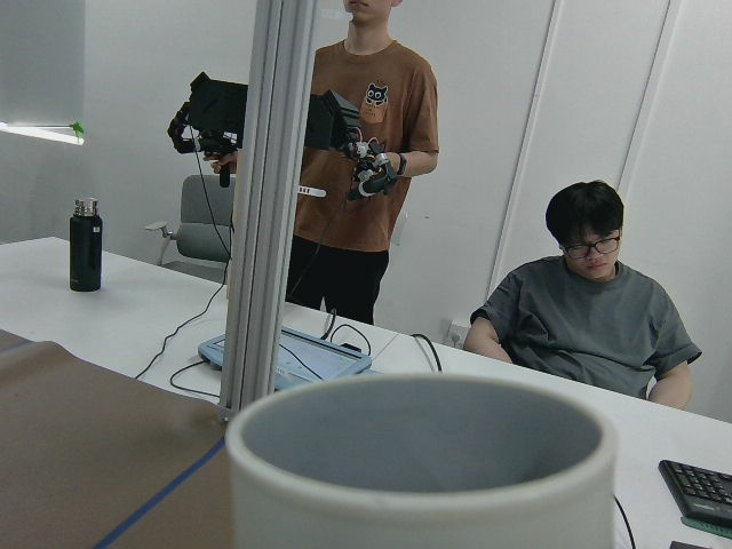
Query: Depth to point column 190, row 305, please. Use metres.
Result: 1.317
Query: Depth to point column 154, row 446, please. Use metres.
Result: 0.617
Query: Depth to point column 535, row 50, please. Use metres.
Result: 2.208
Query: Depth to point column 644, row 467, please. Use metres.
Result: 0.915
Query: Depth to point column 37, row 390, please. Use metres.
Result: 0.691
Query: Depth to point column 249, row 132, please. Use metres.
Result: 0.579
